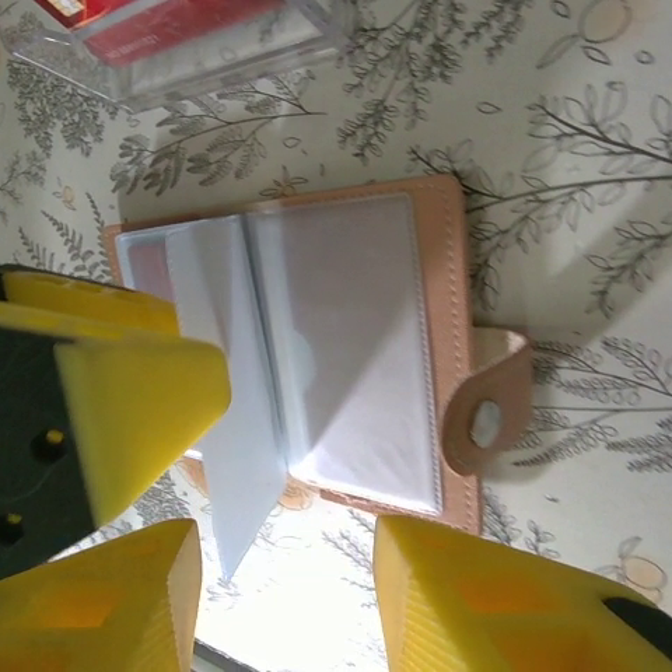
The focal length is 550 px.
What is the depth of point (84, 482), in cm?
9.7
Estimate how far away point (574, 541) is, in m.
0.149
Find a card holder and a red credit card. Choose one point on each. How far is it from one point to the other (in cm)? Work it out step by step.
Card holder: at (375, 399), depth ~ 16.3 cm
Red credit card: at (126, 31), depth ~ 18.2 cm
Difference across the image ~ 14.5 cm
Depth difference = 18.2 - 16.3 = 1.9 cm
Total distance = sqrt(difference across the image**2 + depth difference**2) = sqrt(14.5**2 + 1.9**2) = 14.6 cm
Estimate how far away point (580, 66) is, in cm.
11.9
